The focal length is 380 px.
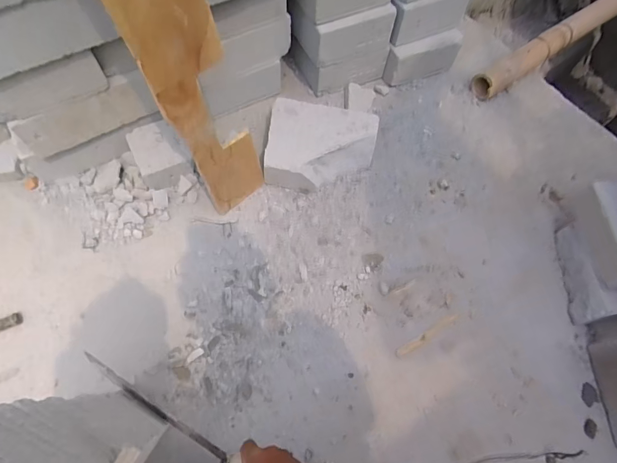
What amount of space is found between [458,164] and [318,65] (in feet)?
1.383

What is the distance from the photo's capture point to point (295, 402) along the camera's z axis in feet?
2.303

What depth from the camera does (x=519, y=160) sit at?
97.5 centimetres

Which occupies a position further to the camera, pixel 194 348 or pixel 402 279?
pixel 402 279

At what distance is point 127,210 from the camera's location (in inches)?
33.26

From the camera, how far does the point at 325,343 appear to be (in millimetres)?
750

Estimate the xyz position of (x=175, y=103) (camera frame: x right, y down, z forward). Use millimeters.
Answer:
(-213, -204, 612)

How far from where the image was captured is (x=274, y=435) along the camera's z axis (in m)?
0.673

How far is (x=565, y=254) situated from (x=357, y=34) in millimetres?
680

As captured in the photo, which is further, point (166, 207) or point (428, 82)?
point (428, 82)

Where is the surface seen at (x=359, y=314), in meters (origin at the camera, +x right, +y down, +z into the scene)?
(0.103, 0.169, 0.775)

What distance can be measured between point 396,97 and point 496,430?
81.1 centimetres

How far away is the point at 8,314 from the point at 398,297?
771 mm

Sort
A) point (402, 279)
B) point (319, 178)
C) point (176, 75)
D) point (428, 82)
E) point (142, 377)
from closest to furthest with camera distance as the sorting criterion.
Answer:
point (176, 75), point (142, 377), point (402, 279), point (319, 178), point (428, 82)

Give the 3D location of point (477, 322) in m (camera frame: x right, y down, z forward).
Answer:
(0.343, 0.184, 0.778)

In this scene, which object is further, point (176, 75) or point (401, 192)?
point (401, 192)

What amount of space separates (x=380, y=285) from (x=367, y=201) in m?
0.204

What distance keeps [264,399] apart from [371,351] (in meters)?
0.220

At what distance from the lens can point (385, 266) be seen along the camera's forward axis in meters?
0.822

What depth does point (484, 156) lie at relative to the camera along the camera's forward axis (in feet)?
3.204

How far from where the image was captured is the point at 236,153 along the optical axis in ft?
2.537

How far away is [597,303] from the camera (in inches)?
28.96

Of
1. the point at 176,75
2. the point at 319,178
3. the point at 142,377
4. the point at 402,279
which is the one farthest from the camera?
the point at 319,178
